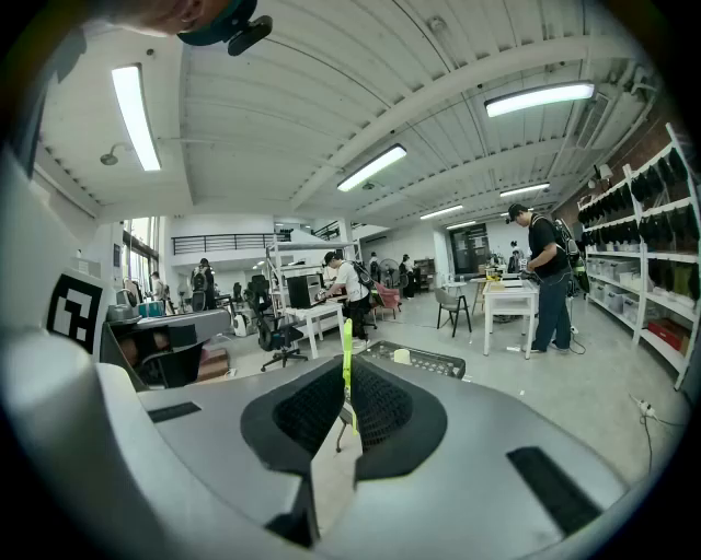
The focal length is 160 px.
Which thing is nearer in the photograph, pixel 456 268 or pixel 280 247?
pixel 280 247

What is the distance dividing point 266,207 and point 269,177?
0.92m

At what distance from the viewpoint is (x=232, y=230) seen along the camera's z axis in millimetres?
6899

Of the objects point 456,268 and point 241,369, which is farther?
point 456,268

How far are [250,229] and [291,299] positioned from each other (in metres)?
7.25

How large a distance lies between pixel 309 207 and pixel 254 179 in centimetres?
144.4

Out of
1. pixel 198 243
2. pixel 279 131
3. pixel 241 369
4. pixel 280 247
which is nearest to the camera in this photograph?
pixel 279 131

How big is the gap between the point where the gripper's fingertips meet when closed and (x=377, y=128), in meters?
2.20

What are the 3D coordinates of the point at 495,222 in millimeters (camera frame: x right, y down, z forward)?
(4833, -1829, 4354)

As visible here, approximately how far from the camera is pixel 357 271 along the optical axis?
8.274 ft

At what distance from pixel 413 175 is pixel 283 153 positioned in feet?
7.63

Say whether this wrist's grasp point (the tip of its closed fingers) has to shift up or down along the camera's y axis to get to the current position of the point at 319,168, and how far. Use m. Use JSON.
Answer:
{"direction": "up", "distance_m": 1.761}

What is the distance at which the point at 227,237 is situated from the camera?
22.568 feet

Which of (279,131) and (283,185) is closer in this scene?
(279,131)

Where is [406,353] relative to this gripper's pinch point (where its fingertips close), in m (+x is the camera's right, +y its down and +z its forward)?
(0.305, 0.360, 0.710)

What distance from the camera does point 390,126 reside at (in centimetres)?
137.7

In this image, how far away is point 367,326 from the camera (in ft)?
10.82

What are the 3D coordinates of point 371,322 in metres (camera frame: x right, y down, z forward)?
(0.441, 0.968, 3.458)

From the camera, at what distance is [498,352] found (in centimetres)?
151.6

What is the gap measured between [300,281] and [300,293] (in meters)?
0.17

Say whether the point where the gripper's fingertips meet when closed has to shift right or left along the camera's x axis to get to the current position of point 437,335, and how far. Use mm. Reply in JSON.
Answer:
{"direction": "right", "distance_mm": 1392}

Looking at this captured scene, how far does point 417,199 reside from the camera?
3.90 metres

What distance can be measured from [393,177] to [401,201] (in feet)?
4.14

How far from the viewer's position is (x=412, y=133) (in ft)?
5.57

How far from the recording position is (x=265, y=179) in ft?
7.62

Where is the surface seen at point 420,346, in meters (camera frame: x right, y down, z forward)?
(0.994, 1.002, 2.189)

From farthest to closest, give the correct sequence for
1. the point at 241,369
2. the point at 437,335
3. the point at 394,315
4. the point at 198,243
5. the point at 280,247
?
the point at 198,243, the point at 394,315, the point at 280,247, the point at 437,335, the point at 241,369
